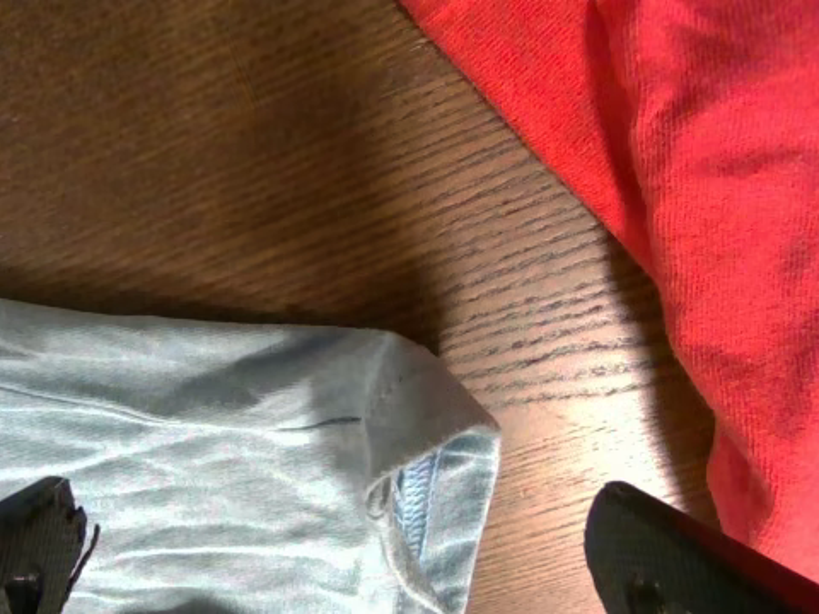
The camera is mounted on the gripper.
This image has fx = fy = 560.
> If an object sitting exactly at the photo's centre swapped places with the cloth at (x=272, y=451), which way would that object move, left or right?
Left
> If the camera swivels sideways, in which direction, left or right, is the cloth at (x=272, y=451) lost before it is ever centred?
Right
